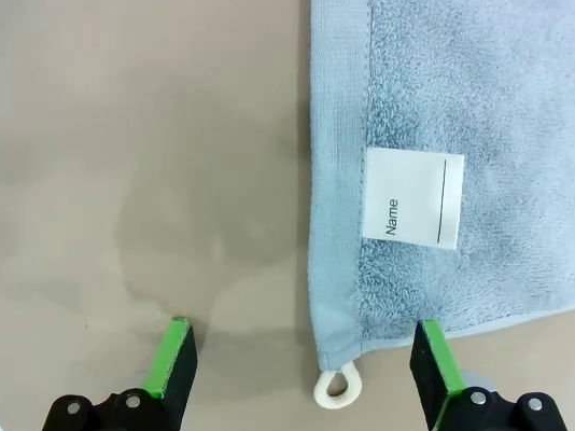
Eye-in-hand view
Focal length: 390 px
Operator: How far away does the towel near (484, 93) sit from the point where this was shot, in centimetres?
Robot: 12.4 cm
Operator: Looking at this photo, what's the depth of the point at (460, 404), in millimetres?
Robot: 86 mm
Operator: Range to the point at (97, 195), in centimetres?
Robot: 11.9 cm
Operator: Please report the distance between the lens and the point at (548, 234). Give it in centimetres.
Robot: 14.8 cm
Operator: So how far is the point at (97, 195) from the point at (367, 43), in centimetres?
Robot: 10.0 cm
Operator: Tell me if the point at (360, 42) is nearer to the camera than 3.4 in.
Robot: nope
